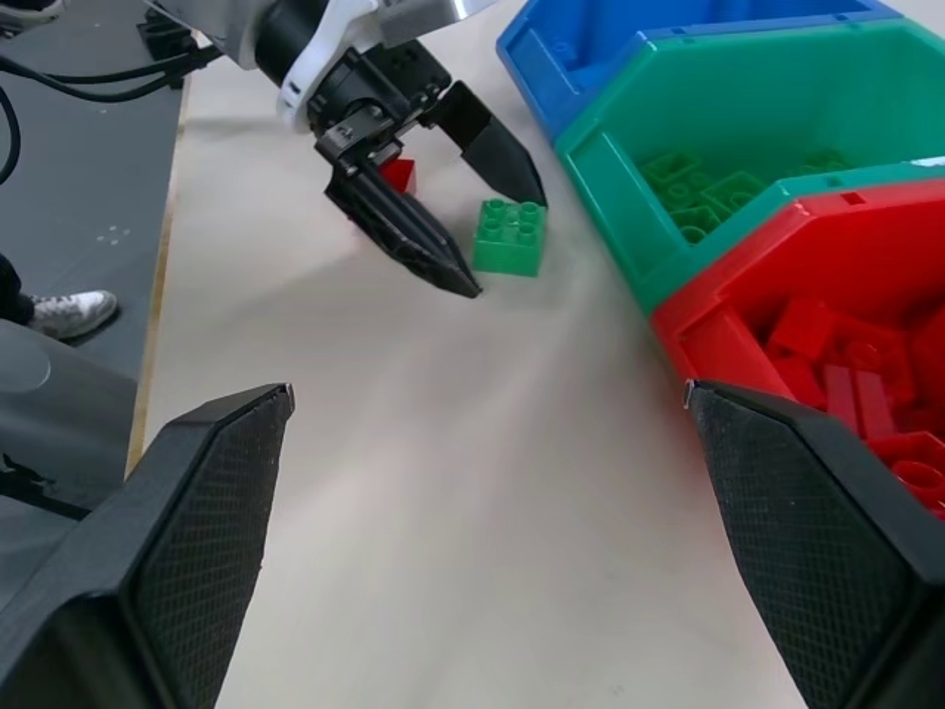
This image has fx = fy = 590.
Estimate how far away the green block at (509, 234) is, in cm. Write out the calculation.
Physical size ≈ 3.4 cm
Opposite edges: (505, 274), (513, 205)
Size in pixels = √((513 - 505)² + (274 - 205)²) = 69 px
Depth = focal length × physical size / size in pixels = 590 × 3.4 / 69 = 29.1 cm
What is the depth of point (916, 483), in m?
0.177
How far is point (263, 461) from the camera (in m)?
0.088
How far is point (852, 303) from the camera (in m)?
0.234
